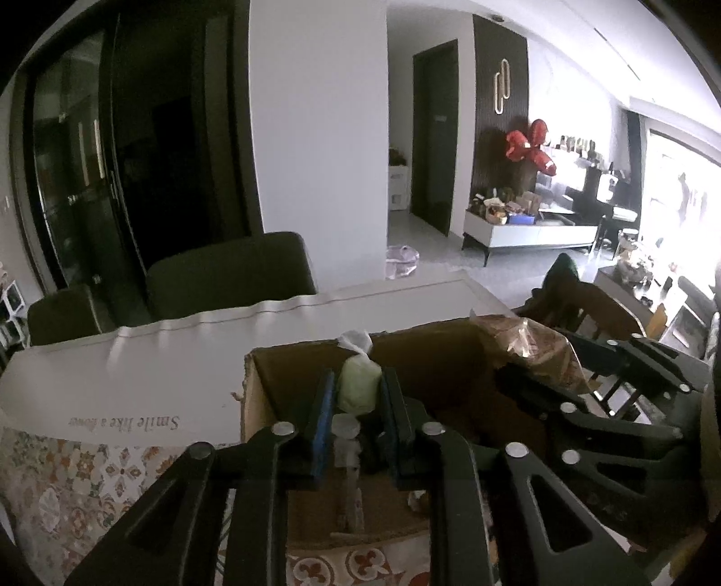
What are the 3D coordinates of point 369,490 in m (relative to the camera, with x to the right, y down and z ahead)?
(0.012, 0.183, 0.233)

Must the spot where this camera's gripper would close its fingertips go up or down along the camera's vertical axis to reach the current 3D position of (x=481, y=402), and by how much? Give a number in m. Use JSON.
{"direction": "down", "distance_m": 0.070}

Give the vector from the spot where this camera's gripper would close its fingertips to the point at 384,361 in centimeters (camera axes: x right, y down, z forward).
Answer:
(2.3, 1.1, 9.8)

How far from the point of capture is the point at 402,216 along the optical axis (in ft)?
10.53

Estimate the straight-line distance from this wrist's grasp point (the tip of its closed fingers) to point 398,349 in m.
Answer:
0.10

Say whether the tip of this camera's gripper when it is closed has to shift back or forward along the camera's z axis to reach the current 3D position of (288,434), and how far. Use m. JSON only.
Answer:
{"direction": "back", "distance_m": 0.057}

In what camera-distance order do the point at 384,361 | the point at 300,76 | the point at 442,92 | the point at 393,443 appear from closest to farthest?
the point at 393,443, the point at 384,361, the point at 300,76, the point at 442,92

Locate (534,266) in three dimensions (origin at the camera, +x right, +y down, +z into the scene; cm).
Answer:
(164.8, -37.6, 218.4)

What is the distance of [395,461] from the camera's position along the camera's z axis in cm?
7.0

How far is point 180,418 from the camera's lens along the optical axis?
302mm

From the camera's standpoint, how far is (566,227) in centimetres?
217.2

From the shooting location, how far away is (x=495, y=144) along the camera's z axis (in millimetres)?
1893

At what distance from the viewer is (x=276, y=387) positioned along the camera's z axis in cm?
22.1

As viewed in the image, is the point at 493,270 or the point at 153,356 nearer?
the point at 153,356

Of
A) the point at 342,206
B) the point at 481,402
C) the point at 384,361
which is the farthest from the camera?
the point at 342,206

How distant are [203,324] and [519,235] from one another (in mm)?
2392

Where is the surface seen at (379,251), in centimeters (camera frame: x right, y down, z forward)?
(11.6, -28.4, 141.6)

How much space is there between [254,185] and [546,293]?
1117mm

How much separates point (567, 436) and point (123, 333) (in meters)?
0.69

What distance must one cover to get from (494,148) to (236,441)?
103.01 inches

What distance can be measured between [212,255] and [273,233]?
13.6 cm

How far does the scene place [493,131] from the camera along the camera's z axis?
181.9 cm

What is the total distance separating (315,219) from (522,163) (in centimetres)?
203.5

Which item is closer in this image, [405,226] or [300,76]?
[300,76]

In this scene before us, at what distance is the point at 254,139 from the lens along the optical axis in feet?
3.03

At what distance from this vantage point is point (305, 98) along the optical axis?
879mm

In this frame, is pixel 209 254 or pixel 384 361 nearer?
pixel 384 361
